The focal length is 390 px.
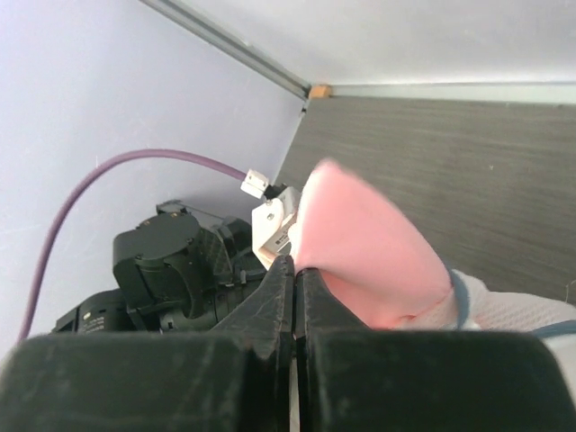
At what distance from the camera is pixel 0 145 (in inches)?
24.51

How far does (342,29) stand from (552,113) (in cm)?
26.8

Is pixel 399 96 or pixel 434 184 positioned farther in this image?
pixel 399 96

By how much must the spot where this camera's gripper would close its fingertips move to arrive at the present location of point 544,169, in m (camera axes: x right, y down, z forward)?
(0.244, -0.065, 0.213)

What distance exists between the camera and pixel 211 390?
0.105 feet

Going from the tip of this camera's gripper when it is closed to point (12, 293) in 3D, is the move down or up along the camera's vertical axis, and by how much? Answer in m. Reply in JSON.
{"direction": "down", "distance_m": 0.115}

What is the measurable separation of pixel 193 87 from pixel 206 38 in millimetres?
90

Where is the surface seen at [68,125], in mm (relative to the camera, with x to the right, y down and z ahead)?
(-362, -150, 658)

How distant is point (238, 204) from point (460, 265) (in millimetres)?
529

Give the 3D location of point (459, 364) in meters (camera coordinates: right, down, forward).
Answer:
(0.015, 0.013, 0.032)

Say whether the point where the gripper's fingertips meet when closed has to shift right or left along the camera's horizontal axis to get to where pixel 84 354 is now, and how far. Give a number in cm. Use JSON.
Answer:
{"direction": "left", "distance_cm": 2.1}

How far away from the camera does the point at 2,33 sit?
58.6 cm

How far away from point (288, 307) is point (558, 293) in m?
0.33

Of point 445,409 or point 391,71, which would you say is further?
point 391,71

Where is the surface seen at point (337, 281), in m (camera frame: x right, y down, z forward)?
(0.018, 0.024, 0.140)

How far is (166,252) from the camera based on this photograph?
0.29m

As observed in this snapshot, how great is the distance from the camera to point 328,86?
738mm

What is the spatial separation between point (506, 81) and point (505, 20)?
0.341 feet

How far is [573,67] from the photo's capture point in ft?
1.18

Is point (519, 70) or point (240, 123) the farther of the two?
point (240, 123)

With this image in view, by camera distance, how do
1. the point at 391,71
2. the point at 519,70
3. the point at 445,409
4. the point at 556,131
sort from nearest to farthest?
the point at 445,409 < the point at 556,131 < the point at 519,70 < the point at 391,71

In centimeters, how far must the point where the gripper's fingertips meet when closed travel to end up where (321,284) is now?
3.7

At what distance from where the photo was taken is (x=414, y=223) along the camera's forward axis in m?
0.47

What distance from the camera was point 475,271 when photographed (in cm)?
38.8

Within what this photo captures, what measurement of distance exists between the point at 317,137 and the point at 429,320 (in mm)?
588

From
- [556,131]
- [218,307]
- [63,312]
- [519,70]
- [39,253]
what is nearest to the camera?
[218,307]

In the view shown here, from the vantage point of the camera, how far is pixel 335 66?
63.9 centimetres
